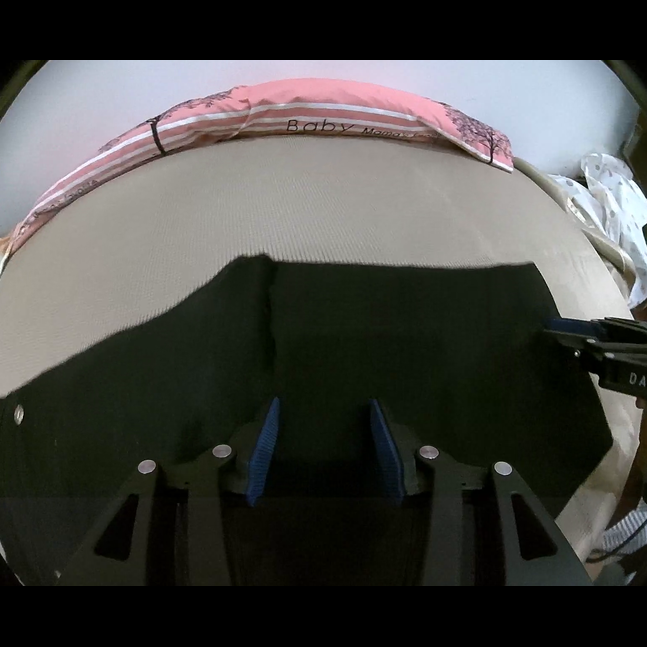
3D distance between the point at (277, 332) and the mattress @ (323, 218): 12 cm
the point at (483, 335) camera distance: 15 cm
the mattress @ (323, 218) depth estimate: 21 cm
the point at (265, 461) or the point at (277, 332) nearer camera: The point at (265, 461)
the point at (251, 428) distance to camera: 9 cm
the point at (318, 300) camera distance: 15 cm
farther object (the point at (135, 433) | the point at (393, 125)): The point at (393, 125)
